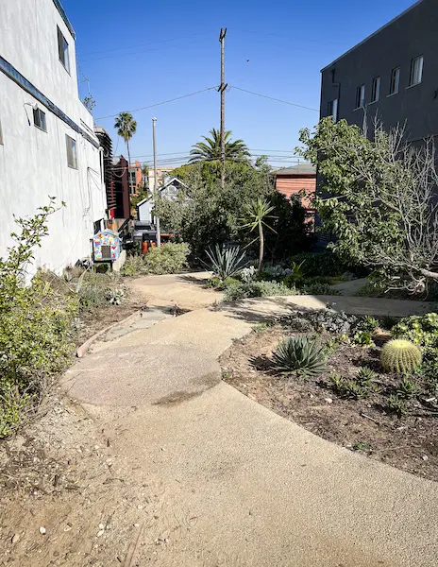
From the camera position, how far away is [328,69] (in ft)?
70.2

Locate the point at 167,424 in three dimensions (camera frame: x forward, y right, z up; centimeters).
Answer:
(461, -55, -151)

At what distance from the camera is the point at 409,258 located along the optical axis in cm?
718

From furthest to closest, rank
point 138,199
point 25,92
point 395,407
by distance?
point 138,199 → point 25,92 → point 395,407

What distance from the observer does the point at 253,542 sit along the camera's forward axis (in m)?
2.96

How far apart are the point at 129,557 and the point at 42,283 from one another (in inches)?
97.6

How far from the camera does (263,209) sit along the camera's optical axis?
16031 millimetres

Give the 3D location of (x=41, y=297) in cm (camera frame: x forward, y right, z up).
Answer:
(430, -178, -14)

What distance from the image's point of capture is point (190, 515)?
3.25 m

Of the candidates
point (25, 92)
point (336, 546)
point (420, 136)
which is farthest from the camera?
point (420, 136)

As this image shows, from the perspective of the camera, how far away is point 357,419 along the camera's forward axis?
461cm

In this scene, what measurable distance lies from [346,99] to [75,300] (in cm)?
1867

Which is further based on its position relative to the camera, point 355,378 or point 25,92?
point 25,92

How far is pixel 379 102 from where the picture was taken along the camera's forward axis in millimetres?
16391

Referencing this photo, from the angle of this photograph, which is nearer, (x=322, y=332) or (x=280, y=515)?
(x=280, y=515)

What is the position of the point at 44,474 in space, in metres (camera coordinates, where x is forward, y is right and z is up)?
(3.69, -1.49, -1.64)

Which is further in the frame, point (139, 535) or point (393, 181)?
point (393, 181)

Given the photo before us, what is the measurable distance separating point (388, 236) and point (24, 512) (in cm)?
614

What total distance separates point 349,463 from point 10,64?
8467mm

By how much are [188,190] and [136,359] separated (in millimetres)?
15359

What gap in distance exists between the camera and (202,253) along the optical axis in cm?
2091

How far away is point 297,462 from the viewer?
386cm

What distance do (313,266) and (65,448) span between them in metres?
12.5
